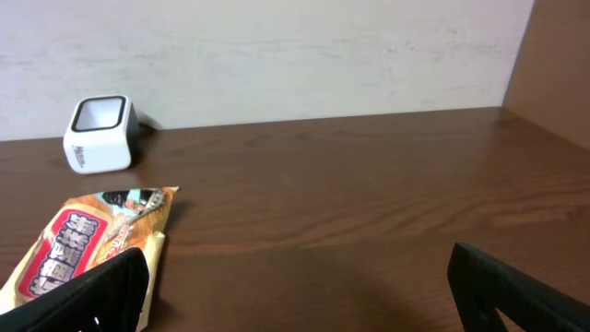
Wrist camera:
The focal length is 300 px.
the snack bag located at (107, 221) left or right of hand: left
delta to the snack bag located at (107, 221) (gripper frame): 0.184 m left; 0.102 m down; 0.170 m forward
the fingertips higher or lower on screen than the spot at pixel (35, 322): higher
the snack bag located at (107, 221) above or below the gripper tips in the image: above
